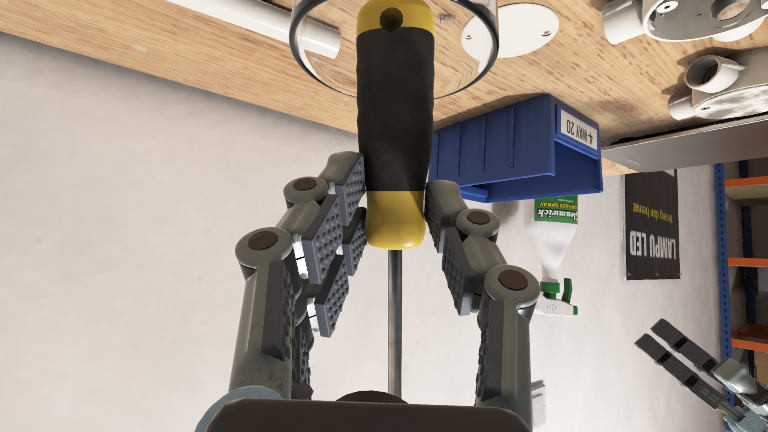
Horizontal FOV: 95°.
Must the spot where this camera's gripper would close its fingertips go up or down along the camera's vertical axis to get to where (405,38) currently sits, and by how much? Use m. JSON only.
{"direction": "up", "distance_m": 0.064}

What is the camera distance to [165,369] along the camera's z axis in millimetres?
366

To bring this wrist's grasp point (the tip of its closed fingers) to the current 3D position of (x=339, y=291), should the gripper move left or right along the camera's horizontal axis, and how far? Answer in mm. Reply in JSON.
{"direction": "left", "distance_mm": 20}

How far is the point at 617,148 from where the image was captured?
1.510ft

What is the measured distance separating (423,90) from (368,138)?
0.092ft

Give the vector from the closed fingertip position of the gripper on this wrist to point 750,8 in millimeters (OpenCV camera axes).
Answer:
(200, -113, 51)

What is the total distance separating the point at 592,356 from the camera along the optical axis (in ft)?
3.17

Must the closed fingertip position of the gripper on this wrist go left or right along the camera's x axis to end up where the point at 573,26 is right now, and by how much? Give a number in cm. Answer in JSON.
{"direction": "right", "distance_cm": 13.1}

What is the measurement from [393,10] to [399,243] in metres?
0.09

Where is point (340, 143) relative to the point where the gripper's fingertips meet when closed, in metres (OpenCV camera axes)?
(-0.067, -0.102, 0.362)

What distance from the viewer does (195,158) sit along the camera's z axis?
393 millimetres

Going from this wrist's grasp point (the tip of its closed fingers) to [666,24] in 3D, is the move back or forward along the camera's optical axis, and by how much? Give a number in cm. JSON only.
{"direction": "forward", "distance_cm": 7.0}

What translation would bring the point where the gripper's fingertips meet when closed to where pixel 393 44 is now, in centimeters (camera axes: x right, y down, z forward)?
(-0.1, -6.2, -1.3)

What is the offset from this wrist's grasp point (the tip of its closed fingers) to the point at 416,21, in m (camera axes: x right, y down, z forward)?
(0.008, -0.070, -0.013)

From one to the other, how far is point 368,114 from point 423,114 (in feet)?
0.07

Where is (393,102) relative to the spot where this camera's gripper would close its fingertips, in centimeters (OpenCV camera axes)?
(-0.1, -4.1, -1.1)

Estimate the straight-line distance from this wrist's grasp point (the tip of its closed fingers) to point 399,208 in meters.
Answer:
0.005

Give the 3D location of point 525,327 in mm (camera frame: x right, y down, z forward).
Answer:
(37, 29, 92)

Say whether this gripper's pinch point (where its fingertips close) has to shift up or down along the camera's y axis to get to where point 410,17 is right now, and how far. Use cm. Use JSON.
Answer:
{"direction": "up", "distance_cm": 7.1}

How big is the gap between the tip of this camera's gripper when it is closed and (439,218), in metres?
0.02
